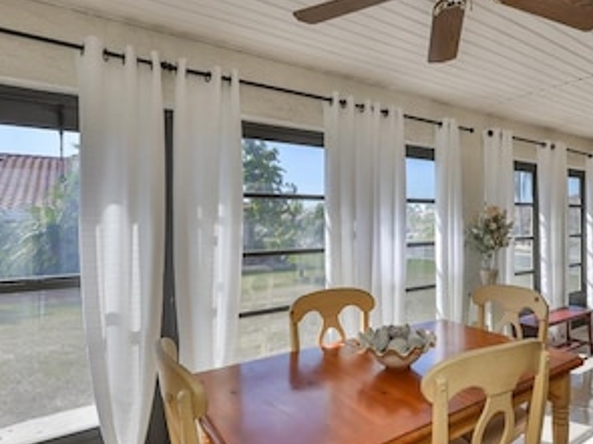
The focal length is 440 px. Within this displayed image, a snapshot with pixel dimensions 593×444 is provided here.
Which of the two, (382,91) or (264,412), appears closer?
(264,412)

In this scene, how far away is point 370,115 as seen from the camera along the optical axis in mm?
3049

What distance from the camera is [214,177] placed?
264 centimetres

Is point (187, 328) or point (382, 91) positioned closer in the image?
point (187, 328)

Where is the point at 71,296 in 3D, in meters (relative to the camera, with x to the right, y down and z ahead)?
(-1.07, 0.37, 2.63)

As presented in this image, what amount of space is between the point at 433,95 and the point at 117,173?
234 centimetres

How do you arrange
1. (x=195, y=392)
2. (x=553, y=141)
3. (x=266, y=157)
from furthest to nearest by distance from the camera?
(x=553, y=141) → (x=266, y=157) → (x=195, y=392)

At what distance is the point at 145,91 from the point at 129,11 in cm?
38

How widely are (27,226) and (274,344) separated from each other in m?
1.49

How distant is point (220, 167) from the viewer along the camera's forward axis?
2.68 m

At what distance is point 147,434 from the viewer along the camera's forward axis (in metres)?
2.68

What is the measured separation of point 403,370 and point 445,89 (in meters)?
2.27

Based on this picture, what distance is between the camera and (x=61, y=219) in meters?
2.59

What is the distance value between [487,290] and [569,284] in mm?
3287

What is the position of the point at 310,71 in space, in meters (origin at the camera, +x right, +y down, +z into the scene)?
(0.15, -1.02, 2.99)

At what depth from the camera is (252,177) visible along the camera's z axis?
2.96 meters

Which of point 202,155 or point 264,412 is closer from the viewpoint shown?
point 264,412

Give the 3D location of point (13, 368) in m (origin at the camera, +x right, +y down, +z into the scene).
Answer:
(-1.27, 0.69, 2.54)

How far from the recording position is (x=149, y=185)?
2498mm

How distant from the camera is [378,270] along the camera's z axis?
309 centimetres

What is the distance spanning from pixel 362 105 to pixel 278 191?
33.5 inches

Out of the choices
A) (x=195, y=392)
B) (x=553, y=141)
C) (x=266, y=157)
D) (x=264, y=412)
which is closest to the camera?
(x=195, y=392)

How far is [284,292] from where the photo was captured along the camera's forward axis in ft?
10.1
